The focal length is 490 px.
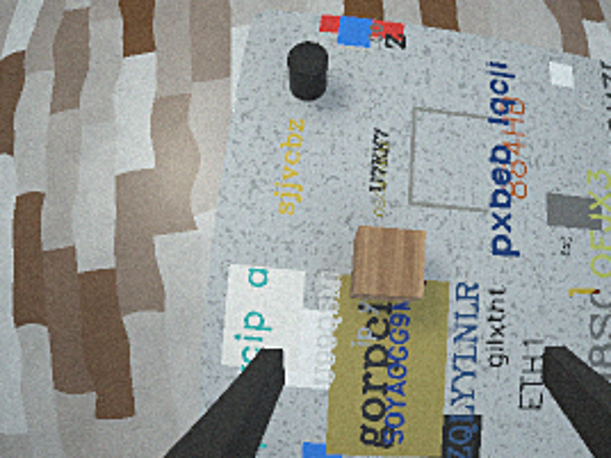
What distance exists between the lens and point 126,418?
1.110 ft

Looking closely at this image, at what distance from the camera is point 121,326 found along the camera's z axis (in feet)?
1.156

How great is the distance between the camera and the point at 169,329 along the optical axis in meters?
0.351

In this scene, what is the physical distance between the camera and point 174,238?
0.365 meters

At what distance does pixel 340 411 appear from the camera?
33.6cm

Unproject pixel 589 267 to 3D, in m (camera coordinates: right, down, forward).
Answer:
(0.228, 0.033, 0.352)

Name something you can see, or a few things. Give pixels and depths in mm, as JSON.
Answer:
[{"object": "cylinder", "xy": [308, 71], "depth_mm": 343}, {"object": "block", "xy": [388, 263], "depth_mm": 313}]

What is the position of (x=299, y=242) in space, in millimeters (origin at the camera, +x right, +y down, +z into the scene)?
(-4, 10, 362)

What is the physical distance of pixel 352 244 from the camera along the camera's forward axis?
361 millimetres

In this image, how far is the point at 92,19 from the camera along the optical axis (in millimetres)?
409

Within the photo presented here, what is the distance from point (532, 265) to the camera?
1.162 feet
